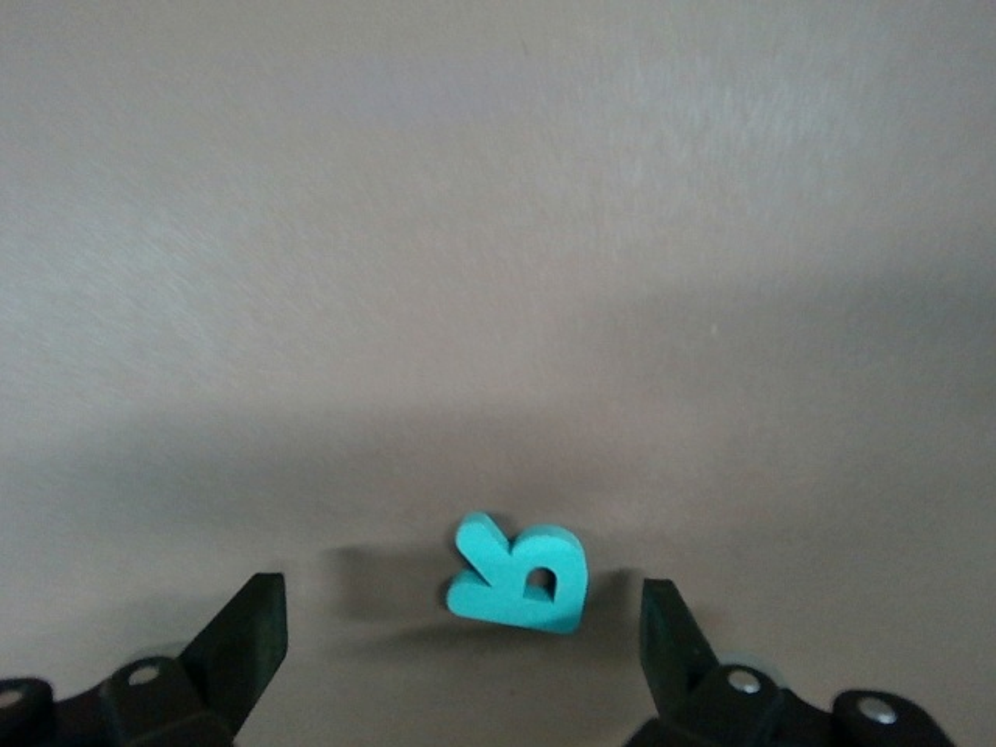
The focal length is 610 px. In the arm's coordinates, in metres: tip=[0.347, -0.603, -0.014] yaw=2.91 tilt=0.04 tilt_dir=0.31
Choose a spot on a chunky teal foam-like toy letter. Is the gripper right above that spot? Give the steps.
Chunky teal foam-like toy letter: pixel (495, 592)
Spot straight below the gripper: (465, 608)
Offset right in the picture ≈ 0.009 m
Offset up in the picture ≈ 0.011 m
Picture right, in the arm's axes = (cos(yaw), sin(yaw)) = (cos(2.91), sin(2.91)) = (-0.973, 0.230)
Picture up, in the arm's axes = (-sin(yaw), cos(yaw)) = (-0.230, -0.973)
Move = offset right · picture right + offset up · picture up = 0.009 · (-0.973, 0.230) + 0.011 · (-0.230, -0.973) = (-0.011, -0.009) m
Goal = tip + move = (0.347, -0.603) + (-0.011, -0.009) = (0.336, -0.612) m
Length of the move = √((-0.011)² + (-0.009)²) = 0.014 m
Lined up (within 0.02 m)? 0.014 < 0.02, so yes
